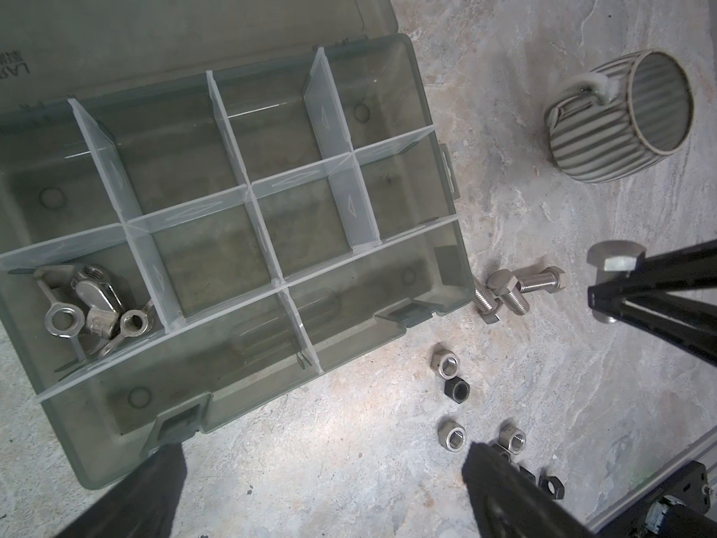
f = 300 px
Imagine the robot picked up the screw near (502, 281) and placed it at the case lid. Would it have moved the object closer to the camera or farther from the camera?
(a) farther
(b) closer
b
In the picture, do the jaws of the gripper sit to the left or to the right of the striped mug?
(a) left
(b) right
a
Which way, left or right, should the screw be dragged across the image to reach the striped mug?
(a) left
(b) right
b
